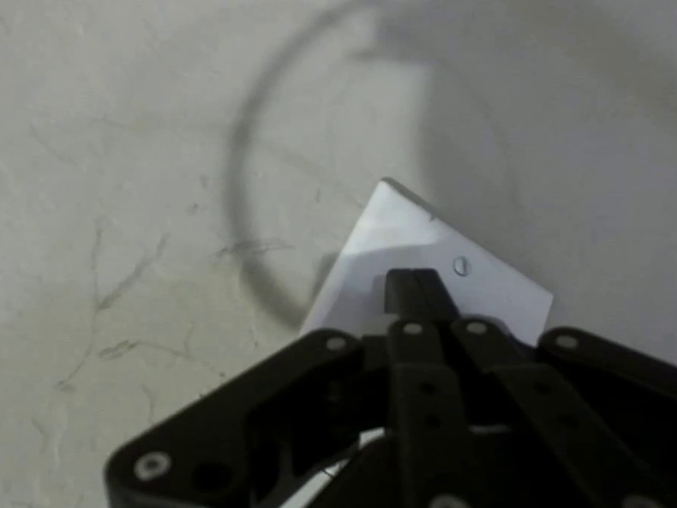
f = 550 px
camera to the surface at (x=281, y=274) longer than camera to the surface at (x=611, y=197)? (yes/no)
no

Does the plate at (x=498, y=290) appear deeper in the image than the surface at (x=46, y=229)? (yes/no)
yes

